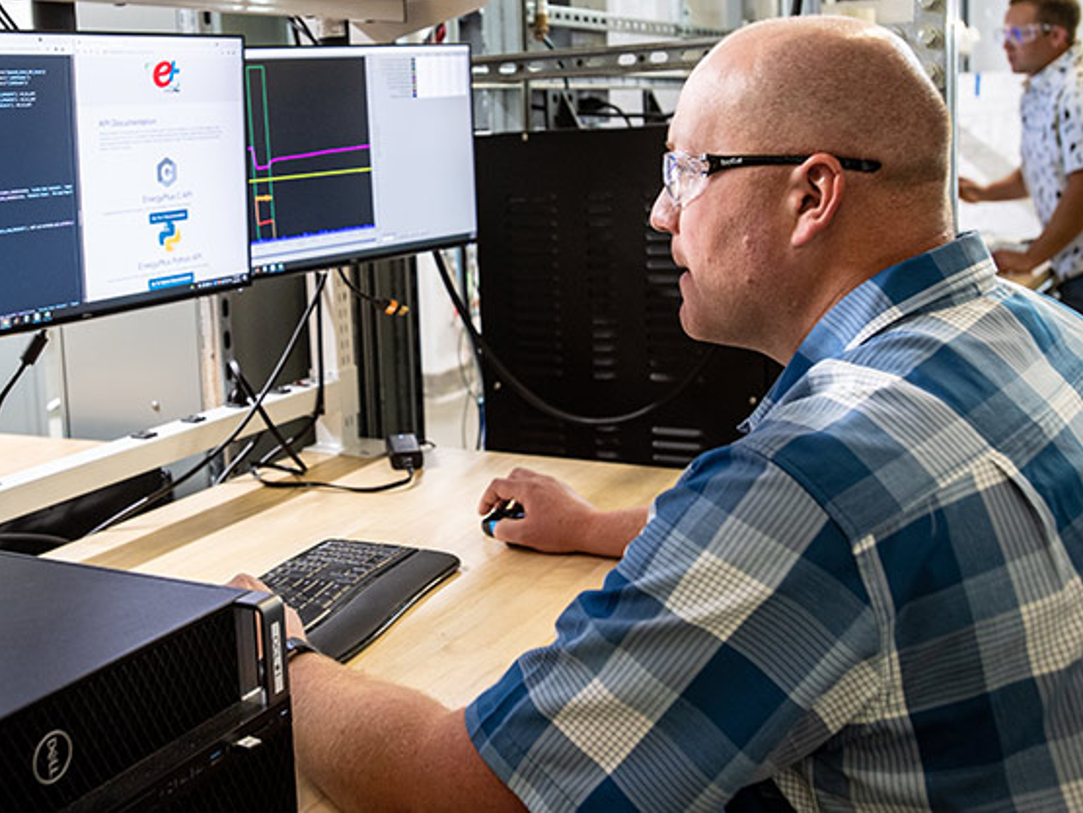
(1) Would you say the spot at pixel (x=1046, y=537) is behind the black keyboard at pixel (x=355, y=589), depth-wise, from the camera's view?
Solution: no
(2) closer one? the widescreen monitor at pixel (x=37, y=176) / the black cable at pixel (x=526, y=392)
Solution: The closer one is the widescreen monitor.
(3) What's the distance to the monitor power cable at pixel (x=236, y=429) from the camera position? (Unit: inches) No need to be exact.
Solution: Roughly 93 inches.
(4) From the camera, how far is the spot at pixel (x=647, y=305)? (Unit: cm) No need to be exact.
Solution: The camera is 239 centimeters from the spot at pixel (x=647, y=305).
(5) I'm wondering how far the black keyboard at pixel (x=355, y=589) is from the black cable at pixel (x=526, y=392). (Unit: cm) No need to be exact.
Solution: That's roughly 66 centimeters.
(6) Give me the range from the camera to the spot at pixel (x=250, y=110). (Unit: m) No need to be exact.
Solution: That's 2.14 meters.
